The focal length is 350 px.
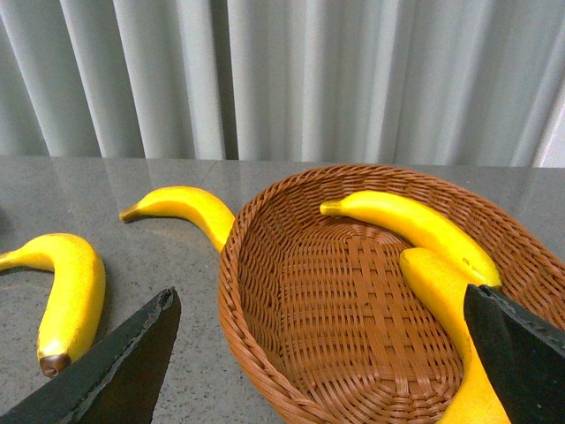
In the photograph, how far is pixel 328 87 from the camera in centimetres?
58.6

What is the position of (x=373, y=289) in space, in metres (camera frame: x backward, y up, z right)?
(-0.317, -0.066, 0.082)

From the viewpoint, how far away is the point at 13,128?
653 mm

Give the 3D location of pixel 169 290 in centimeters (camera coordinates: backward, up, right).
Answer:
(-9.8, -2.1, -3.2)

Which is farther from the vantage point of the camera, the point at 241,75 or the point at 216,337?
the point at 241,75

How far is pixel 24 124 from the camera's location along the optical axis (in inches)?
25.68

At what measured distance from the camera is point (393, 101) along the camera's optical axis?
1.929 ft

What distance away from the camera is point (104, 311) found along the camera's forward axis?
1.013 feet

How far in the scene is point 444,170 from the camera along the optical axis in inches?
23.82

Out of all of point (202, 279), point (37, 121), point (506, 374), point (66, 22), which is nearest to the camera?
point (506, 374)

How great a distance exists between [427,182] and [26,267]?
437mm

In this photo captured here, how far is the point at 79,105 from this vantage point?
0.630m

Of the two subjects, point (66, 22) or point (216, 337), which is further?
point (66, 22)

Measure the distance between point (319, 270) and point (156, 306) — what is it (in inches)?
10.23

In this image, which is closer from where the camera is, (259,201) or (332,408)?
(332,408)

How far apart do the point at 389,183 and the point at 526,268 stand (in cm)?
16.9

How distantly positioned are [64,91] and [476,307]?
71.7 centimetres

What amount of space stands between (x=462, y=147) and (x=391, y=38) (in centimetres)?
23.4

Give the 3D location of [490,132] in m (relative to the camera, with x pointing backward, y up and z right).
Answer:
(-0.616, 0.149, 0.366)

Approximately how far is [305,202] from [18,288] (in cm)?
30.0

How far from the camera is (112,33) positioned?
22.25 inches

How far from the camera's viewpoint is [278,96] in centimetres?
61.1

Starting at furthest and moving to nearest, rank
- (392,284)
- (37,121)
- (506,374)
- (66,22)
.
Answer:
(37,121) → (66,22) → (392,284) → (506,374)
